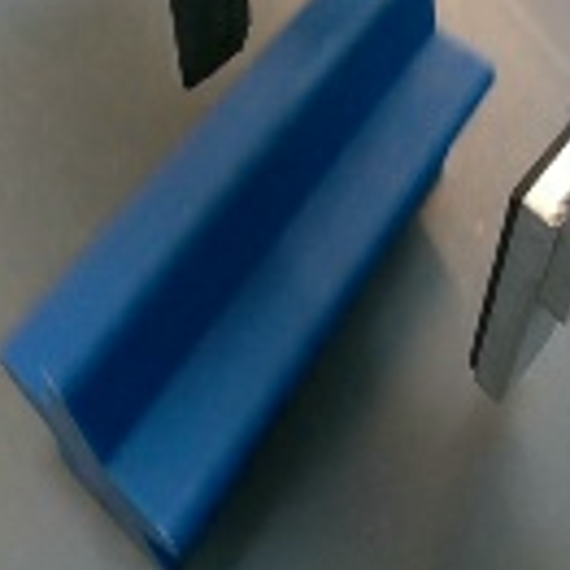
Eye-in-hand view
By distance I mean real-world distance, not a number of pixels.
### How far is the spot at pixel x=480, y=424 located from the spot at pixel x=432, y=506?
1.8 centimeters or so.

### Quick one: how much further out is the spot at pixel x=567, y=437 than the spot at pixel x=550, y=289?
Around 2.1 centimeters deeper.

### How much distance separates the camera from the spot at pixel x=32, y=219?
Maybe 16.5 centimeters.

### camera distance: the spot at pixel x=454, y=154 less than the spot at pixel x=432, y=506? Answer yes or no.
no

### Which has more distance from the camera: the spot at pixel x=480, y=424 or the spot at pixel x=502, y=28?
That would be the spot at pixel x=502, y=28.

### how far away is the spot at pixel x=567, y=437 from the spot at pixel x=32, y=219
About 12.7 centimeters, straight-line.

